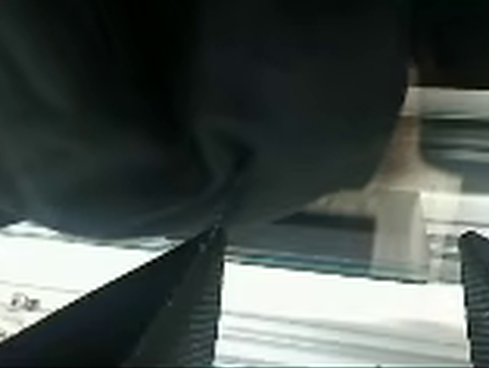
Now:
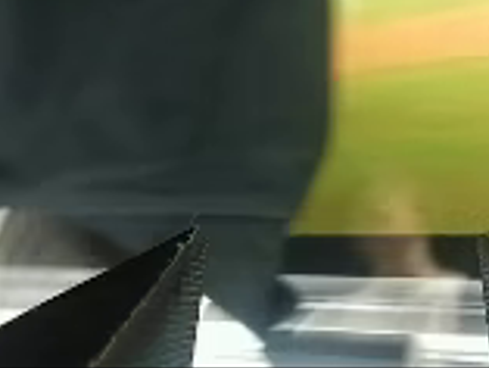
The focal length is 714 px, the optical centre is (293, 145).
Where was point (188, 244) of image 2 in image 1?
on the gripper
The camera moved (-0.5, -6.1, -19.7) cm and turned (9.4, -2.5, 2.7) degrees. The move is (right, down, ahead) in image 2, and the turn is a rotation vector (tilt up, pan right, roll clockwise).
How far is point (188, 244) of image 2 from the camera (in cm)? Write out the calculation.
In image 1: it moves with the camera, so can't triangulate
Depth by eye ≈ 15.1 cm
